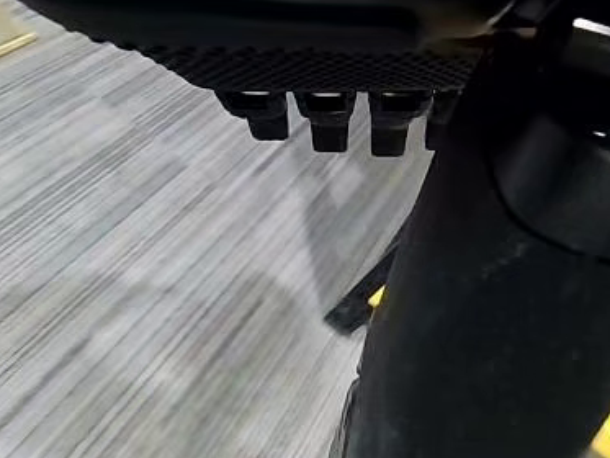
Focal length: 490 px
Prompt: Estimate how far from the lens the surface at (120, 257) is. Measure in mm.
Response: 670

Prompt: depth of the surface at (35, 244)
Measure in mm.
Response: 647

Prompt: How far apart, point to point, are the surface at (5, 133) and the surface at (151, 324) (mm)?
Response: 331

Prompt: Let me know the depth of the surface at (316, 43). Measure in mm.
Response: 62

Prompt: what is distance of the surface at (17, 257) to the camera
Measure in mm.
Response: 634

